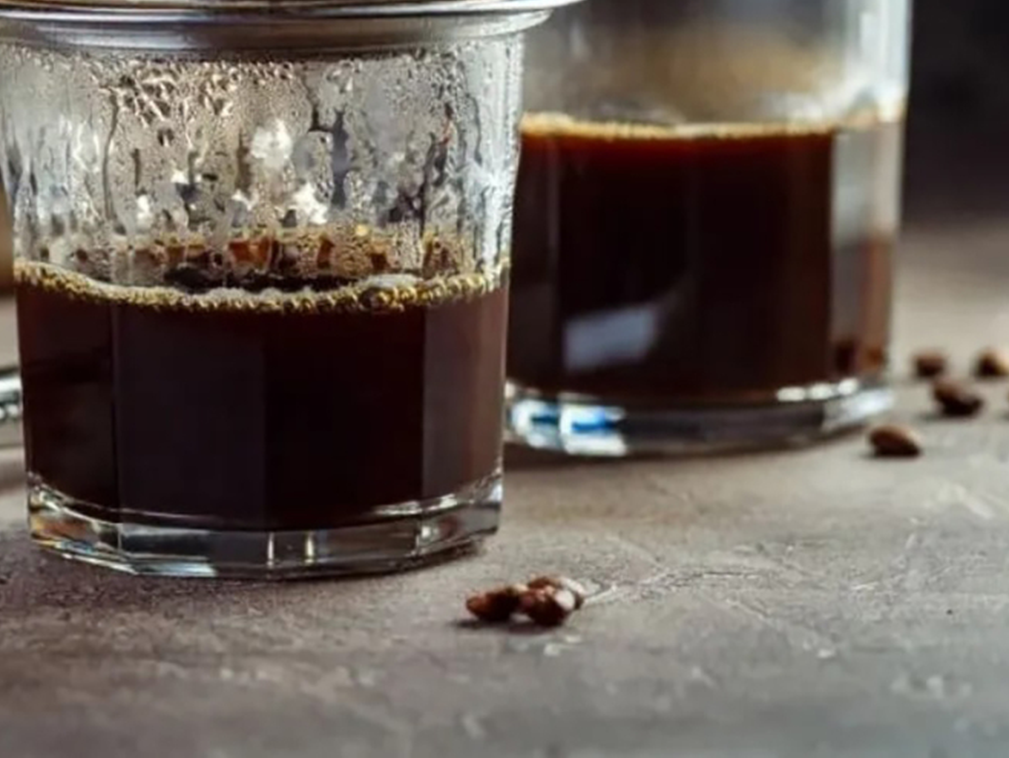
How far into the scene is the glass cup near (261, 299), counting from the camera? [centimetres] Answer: 68.8 centimetres
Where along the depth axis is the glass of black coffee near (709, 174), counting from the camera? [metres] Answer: 0.769 metres
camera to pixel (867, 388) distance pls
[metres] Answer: 0.798 metres
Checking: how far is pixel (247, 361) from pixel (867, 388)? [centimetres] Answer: 15.1 centimetres
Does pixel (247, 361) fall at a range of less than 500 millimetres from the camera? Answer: no
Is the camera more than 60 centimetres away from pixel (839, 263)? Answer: yes
